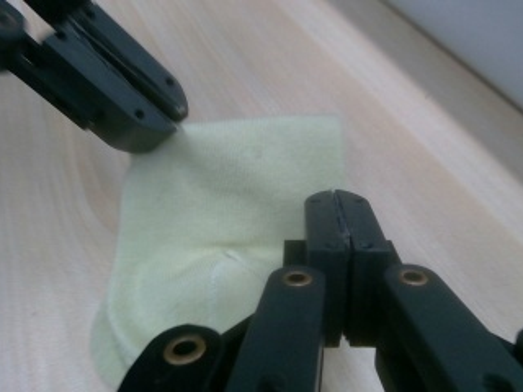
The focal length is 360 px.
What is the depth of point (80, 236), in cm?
14.2
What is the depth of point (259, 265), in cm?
10.9
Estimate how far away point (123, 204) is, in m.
0.143
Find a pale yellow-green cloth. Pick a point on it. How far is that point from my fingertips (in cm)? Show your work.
Where the fingertips would meet: at (328, 216), depth ≈ 11.2 cm
Pale yellow-green cloth: at (218, 190), depth ≈ 11.5 cm
Ahead = object depth - fingertip depth = 11.5 - 11.2 = 0.3 cm
Right of the fingertips ≈ -3.5 cm
Down from the fingertips ≈ -0.8 cm
Distance = √(ahead² + right² + down²) = √(0.3² + (-3.5)² + (-0.8)²) = 3.6 cm
